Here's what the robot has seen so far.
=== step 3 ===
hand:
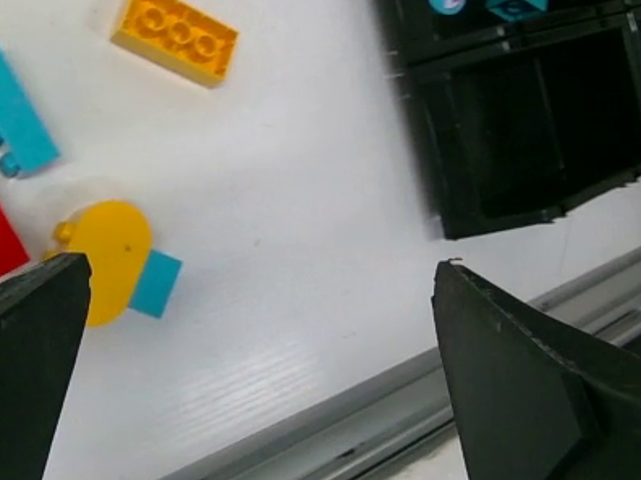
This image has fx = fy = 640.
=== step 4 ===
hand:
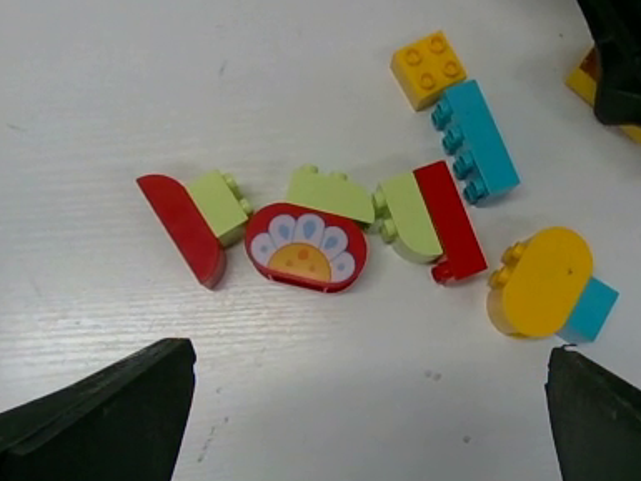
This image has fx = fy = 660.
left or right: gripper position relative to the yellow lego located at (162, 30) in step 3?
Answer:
right
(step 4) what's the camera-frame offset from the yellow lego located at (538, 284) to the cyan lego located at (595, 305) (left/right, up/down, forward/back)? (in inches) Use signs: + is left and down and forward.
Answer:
(-1.2, 0.5, 0.1)
